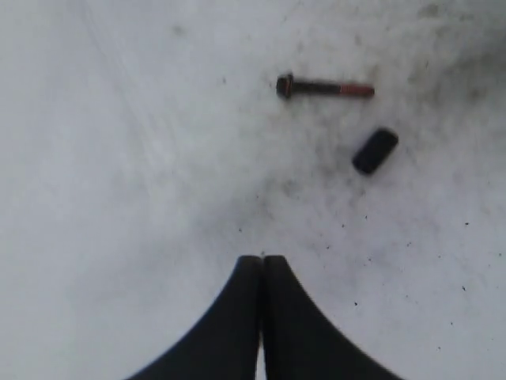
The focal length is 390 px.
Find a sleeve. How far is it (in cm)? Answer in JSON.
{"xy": [375, 151], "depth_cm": 28.0}
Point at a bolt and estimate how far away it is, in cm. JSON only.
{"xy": [324, 88], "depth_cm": 29.4}
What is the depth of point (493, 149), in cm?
30.2
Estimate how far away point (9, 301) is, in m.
0.256
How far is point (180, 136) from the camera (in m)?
0.288
